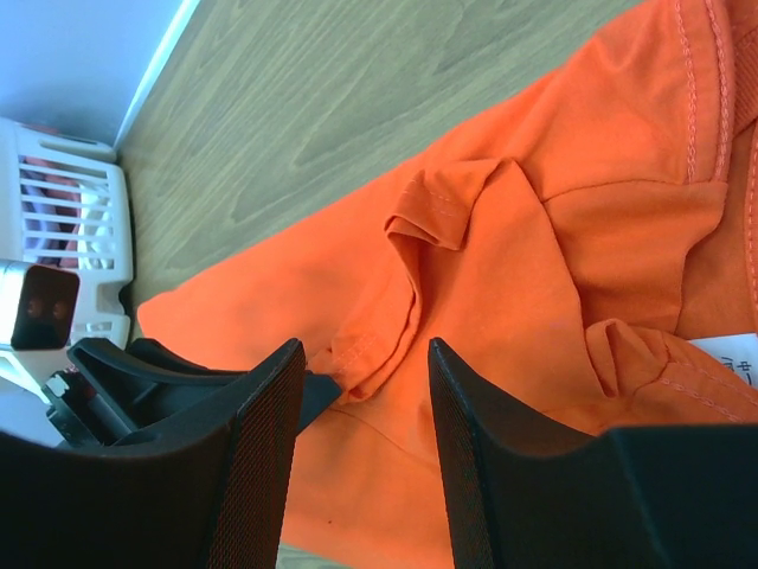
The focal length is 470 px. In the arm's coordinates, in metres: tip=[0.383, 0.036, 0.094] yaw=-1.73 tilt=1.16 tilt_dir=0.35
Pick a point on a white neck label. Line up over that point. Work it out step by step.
White neck label: pixel (728, 356)
Where the gripper would land: (475, 340)
Error right in the picture ≈ 0.081 m
Error up in the picture ≈ -0.003 m
Picture right, in the arm's axes = (cos(yaw), sin(yaw)) = (cos(-1.73), sin(-1.73)) = (-0.159, -0.987)
Picture up, in the arm's axes = (-sin(yaw), cos(yaw)) = (0.987, -0.159)
Move = error right × picture right + error up × picture up = 0.081 × (-0.159, -0.987) + (-0.003) × (0.987, -0.159) = (-0.016, -0.079) m
New position = tip + move = (0.383, 0.036) + (-0.016, -0.079) = (0.367, -0.043) m
Length of the move = √((-0.016)² + (-0.079)²) = 0.081 m
Lined up before the move (within 0.02 m)? 0.081 ≥ 0.02, so no
